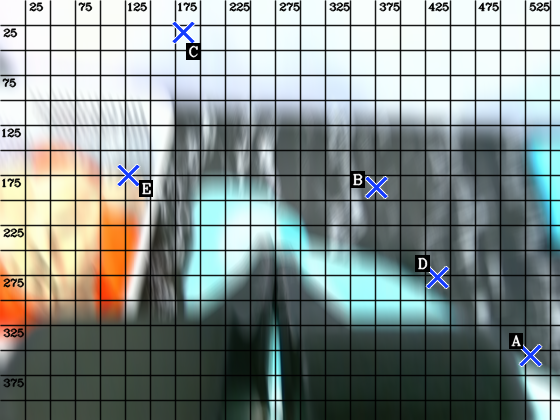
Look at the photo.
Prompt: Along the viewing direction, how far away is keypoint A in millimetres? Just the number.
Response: 507

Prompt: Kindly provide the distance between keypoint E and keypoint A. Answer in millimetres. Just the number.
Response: 677

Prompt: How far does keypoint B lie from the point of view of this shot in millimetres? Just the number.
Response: 587

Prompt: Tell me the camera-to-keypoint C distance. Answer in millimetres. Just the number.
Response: 463

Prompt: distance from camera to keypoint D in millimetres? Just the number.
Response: 538

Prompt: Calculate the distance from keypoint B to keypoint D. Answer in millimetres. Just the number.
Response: 176

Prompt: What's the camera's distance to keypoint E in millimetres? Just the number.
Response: 541

